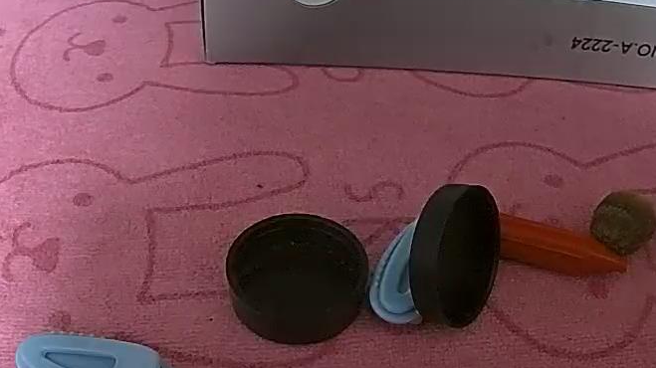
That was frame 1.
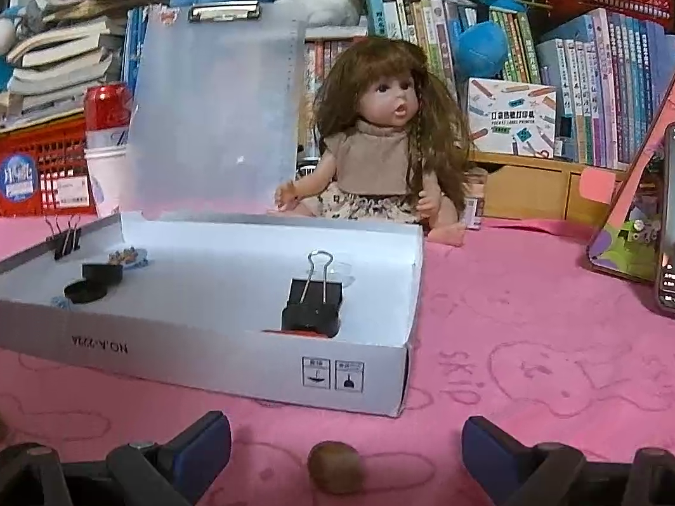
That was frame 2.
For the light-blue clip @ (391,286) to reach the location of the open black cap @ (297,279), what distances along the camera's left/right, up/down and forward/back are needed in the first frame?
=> 2.2 cm left, 0.1 cm up, 0.6 cm forward.
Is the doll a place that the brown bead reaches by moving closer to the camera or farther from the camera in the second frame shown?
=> Farther.
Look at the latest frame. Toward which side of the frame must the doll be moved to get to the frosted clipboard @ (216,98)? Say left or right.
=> Left.
